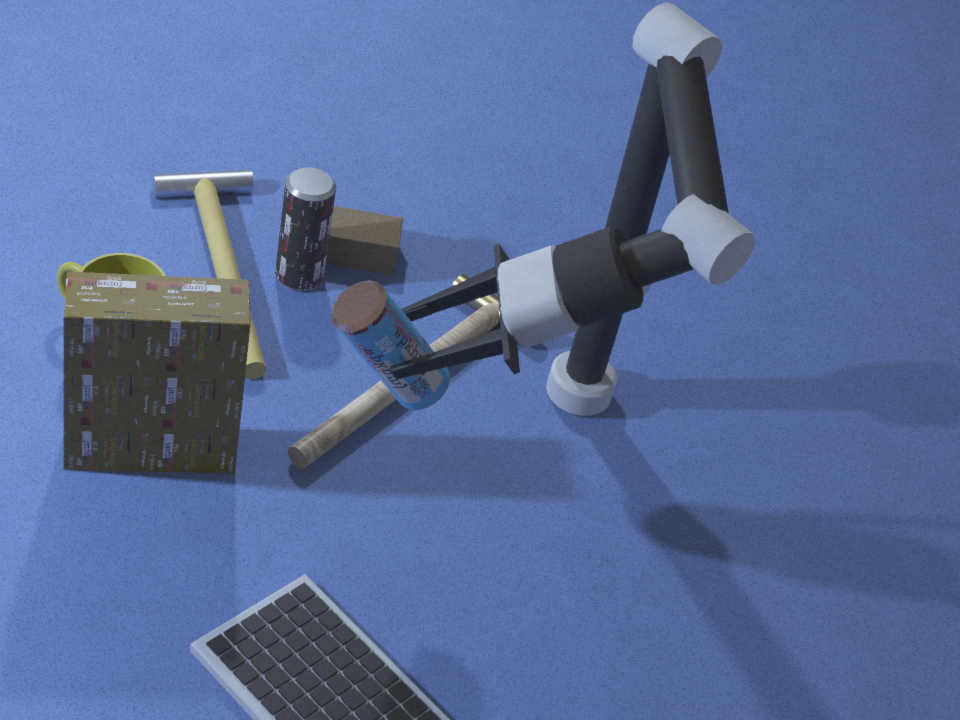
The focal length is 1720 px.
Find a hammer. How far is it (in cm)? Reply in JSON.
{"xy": [215, 229], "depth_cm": 187.2}
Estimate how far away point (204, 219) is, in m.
1.889
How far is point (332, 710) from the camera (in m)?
1.470
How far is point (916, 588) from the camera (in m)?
1.705
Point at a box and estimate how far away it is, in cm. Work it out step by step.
Position in the image: (154, 372)
Edges: (64, 370), (244, 375)
Size in the image = √((244 − 64)² + (375 − 370)²) = 180 px
Actual size ≈ 16.0 cm
Depth = focal length × actual size ÷ size in the image = 1720 × 16.0 ÷ 180 = 152.9 cm
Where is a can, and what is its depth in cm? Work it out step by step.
Position in the image: (387, 342)
Edges: (368, 364), (414, 326)
Size in the image = √((414 − 368)² + (364 − 326)²) = 60 px
Actual size ≈ 5.2 cm
Depth = focal length × actual size ÷ size in the image = 1720 × 5.2 ÷ 60 = 149.1 cm
